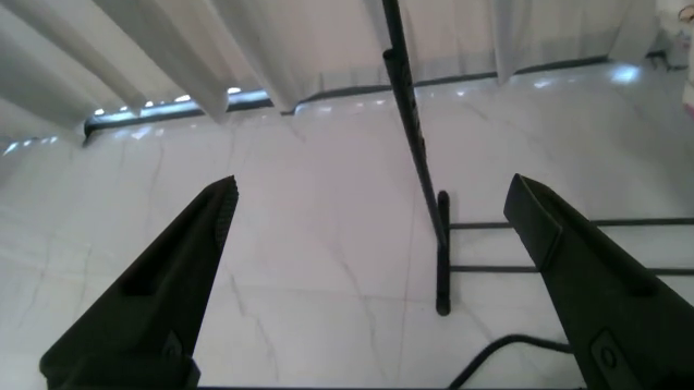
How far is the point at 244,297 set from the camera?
1233 millimetres

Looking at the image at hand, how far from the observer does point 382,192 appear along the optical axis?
1.297 m

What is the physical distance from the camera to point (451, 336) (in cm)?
97.8

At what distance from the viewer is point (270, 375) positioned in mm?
1070

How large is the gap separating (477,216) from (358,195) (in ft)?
1.383

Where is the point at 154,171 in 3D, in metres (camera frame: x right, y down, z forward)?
(-0.962, -0.116, 1.752)

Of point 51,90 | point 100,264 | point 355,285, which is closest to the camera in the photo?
point 355,285

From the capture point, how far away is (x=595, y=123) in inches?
46.62

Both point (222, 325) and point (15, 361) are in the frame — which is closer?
point (222, 325)

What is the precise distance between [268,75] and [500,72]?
926mm

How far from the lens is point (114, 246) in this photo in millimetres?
1566

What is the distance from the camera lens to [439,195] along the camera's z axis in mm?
1187

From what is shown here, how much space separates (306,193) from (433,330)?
688mm

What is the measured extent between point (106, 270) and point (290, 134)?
99.4 centimetres

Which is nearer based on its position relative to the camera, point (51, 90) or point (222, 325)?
point (222, 325)

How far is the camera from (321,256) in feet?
4.037

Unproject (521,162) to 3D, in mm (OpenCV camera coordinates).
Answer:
(587, -108, 1192)

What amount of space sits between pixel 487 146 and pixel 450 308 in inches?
23.54

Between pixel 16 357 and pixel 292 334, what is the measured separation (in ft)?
4.032

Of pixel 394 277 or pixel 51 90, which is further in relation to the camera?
pixel 51 90

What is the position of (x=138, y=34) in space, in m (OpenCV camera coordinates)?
(-0.807, -0.624, 1.356)

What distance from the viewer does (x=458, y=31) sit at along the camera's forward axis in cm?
131.3

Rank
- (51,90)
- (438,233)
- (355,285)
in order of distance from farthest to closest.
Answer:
(51,90)
(355,285)
(438,233)
